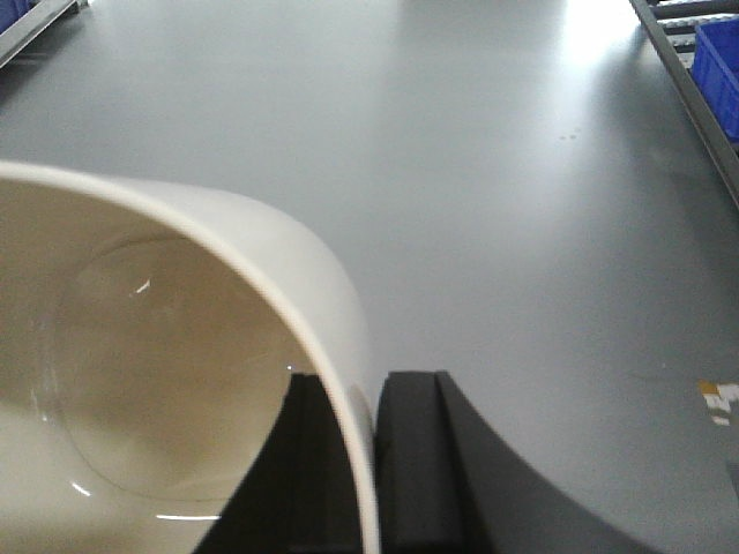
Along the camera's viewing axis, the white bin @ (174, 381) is 0.17 m out.
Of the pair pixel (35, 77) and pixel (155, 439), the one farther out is pixel (35, 77).
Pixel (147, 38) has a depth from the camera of 2.55 m.
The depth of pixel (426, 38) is 2.48 m.
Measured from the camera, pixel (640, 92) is 2.09 m away.
